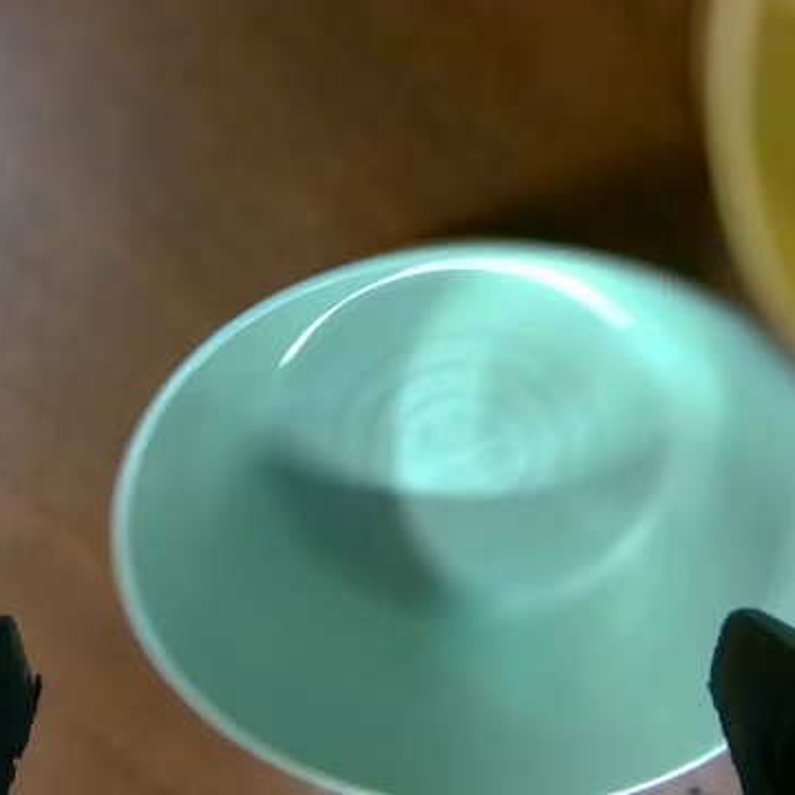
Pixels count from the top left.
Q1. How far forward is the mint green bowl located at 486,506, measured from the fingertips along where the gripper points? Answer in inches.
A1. 2.7 in

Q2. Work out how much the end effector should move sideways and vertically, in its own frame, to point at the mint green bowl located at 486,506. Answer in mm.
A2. right by 25 mm and down by 24 mm

